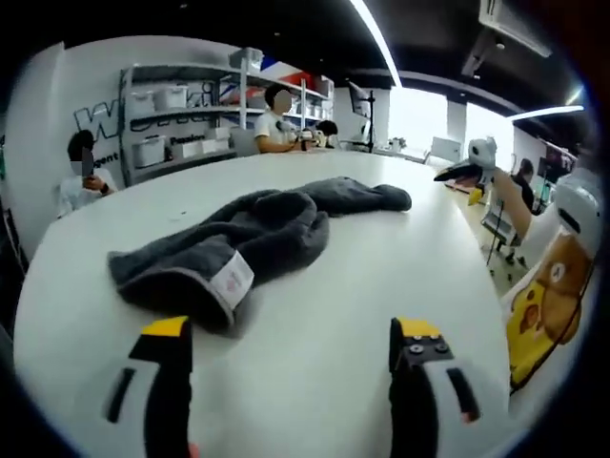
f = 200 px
1. Between the rack at (x=234, y=73) and the point at (x=300, y=271), what's closest to the camera?
The point at (x=300, y=271) is nearer the lens.
2. Roughly how far is the rack at (x=234, y=73) from the point at (x=261, y=113) in the actual scene? Answer in m.
That's roughly 0.81m.
3. Between the point at (x=402, y=144) and the point at (x=419, y=127), which is nearer the lens?
The point at (x=402, y=144), I think.
4. How far is the point at (x=344, y=90) from where the picture was taken? Answer in m.
It's about 4.57m away.
5. Find the depth of the point at (x=361, y=142). Answer in m.
Around 2.04m.
6. How far off is the point at (x=350, y=385) from whoever took this picture? Answer in m.
Its depth is about 0.11m.
